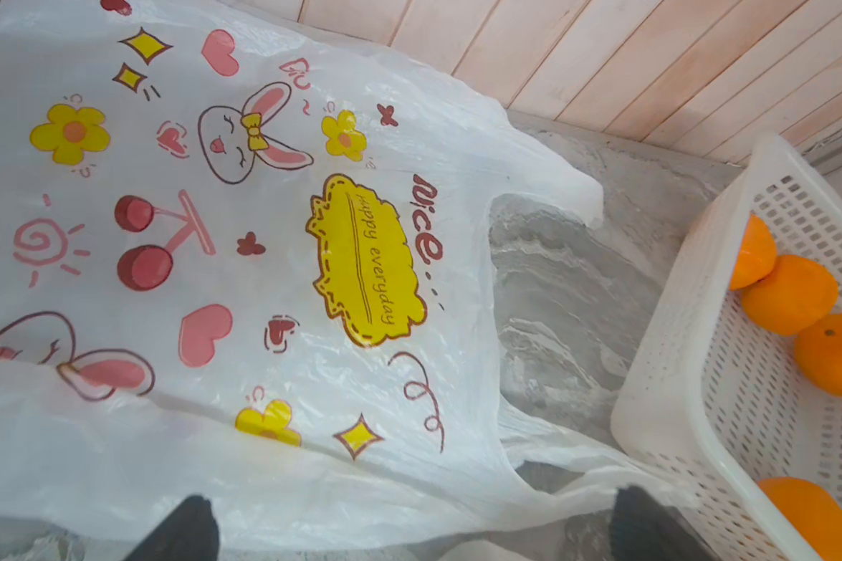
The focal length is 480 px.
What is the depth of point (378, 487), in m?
0.253
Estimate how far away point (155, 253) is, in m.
0.247
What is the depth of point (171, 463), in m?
0.214
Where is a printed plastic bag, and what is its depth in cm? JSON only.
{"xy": [174, 290], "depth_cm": 24.3}
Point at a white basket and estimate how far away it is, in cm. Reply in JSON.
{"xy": [810, 430], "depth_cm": 44.9}
